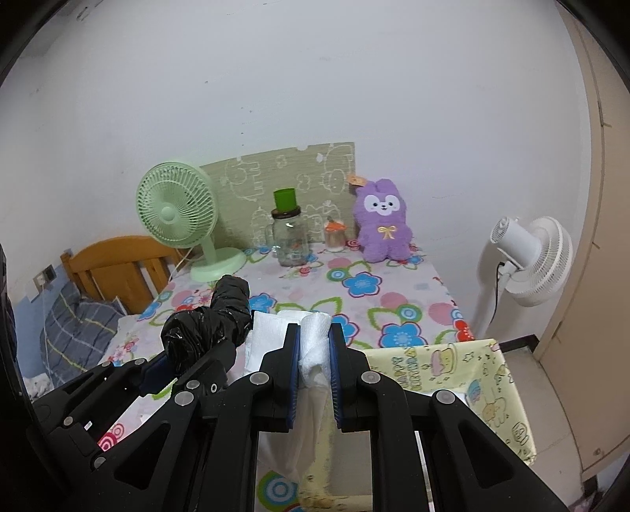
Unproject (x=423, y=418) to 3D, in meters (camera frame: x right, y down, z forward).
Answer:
(0.036, 0.048, 0.062)

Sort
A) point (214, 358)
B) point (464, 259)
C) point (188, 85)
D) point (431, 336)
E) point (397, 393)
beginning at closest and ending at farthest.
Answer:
point (397, 393), point (214, 358), point (431, 336), point (188, 85), point (464, 259)

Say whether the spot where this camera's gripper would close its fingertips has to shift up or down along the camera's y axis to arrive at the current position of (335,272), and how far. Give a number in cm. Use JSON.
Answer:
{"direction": "up", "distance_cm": 3.2}

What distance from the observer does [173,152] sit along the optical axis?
1.961 ft

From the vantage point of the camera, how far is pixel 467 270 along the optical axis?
2.412ft

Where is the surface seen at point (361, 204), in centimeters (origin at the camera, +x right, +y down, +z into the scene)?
(12.1, -16.5, 58.7)

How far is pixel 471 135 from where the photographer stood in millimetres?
514

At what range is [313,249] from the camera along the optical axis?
2.240 ft

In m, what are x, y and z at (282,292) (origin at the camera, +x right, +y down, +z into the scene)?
(-0.066, 0.047, 0.518)

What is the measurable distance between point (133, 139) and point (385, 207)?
2.738 feet

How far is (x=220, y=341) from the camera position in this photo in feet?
0.43

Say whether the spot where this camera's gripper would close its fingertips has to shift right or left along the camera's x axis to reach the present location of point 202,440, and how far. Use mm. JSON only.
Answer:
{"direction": "left", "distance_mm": 37}

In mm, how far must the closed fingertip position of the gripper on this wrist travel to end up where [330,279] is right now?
411

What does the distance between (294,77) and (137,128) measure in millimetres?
539

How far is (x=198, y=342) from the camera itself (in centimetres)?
11.9

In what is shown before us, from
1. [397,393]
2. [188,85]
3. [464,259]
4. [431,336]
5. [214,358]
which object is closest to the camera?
[397,393]

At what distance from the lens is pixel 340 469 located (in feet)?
0.62

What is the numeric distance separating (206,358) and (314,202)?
60.8 centimetres

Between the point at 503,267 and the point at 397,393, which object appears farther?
the point at 503,267

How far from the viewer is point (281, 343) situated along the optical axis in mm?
130

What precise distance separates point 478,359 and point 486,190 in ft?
2.05

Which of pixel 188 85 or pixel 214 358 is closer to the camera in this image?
pixel 214 358

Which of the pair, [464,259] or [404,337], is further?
[464,259]

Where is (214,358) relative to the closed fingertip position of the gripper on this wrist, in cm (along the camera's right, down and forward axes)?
(-5.3, 1.0, -1.4)

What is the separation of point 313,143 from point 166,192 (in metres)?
0.39

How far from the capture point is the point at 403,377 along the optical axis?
0.774 feet

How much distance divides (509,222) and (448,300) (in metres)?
0.34
